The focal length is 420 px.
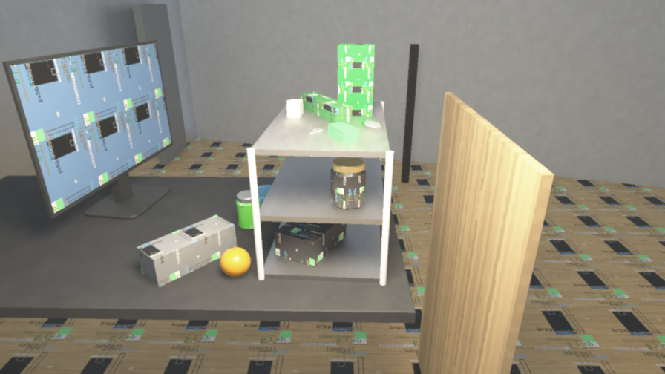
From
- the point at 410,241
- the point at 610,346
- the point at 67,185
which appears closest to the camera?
the point at 67,185

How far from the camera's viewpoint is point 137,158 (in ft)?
4.33

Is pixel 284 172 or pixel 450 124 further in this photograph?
pixel 450 124

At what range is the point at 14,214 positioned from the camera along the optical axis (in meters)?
1.23

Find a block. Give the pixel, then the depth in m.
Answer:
(295,108), 1.039 m

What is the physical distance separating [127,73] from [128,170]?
28.7 centimetres

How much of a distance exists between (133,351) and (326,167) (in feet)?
4.47

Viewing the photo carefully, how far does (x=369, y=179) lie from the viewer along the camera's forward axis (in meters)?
1.05

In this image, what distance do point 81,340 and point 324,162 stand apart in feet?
5.07

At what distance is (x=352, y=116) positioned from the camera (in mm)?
1058

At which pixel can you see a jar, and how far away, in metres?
(348,182), 0.868 metres

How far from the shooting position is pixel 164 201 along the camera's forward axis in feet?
4.29

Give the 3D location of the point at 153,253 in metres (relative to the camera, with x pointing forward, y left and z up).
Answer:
(0.903, 0.384, -0.142)

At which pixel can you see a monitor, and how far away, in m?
[93, 125], 1.117 m

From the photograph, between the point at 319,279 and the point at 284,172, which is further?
the point at 284,172

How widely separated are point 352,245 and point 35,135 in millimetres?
766

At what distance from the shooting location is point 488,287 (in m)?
0.95

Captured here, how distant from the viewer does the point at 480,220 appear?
1011 millimetres

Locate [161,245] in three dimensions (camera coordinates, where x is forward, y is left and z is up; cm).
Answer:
(93.1, 37.8, -13.0)

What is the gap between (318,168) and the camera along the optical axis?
1.13 metres

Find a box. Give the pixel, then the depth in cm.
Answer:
(308, 240), 93.6 cm
